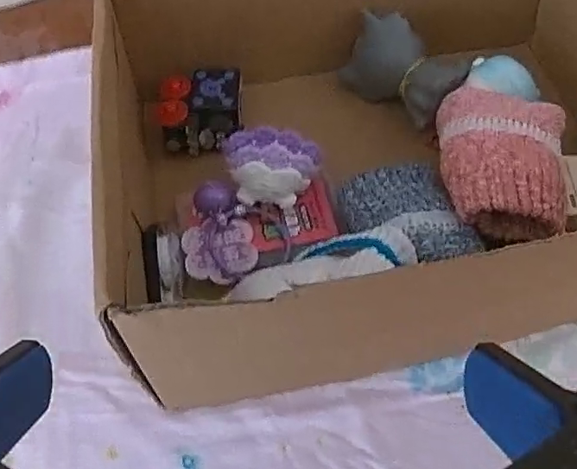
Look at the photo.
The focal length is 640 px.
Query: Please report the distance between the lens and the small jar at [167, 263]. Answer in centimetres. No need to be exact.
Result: 31 centimetres, roughly.
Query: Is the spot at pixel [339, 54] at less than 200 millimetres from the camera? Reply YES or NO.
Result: NO
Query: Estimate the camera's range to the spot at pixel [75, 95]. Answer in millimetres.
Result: Approximately 413 millimetres.
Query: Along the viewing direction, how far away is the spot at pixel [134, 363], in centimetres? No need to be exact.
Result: I'd say 24 centimetres.
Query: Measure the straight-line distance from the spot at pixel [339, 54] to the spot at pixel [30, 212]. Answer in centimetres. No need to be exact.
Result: Close to 22 centimetres.
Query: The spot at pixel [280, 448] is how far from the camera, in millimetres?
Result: Estimated at 285 millimetres.
